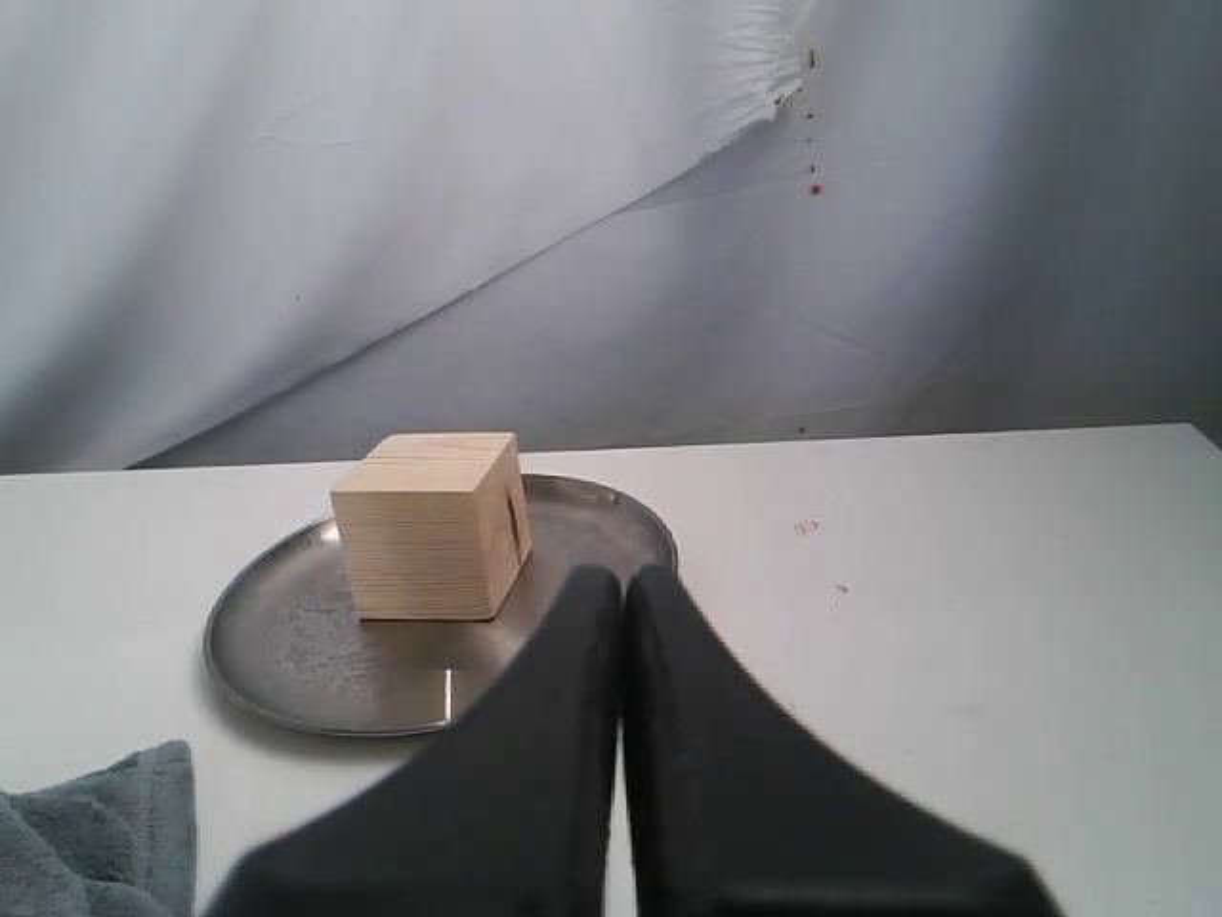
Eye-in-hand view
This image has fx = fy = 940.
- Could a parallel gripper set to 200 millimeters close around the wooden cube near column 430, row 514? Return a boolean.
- True
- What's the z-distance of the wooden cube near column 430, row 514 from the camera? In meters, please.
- Roughly 0.488 meters from the viewpoint.
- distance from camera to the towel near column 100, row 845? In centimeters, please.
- Its depth is about 32.9 centimeters.
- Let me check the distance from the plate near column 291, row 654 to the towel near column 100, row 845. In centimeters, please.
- Around 17.1 centimeters.
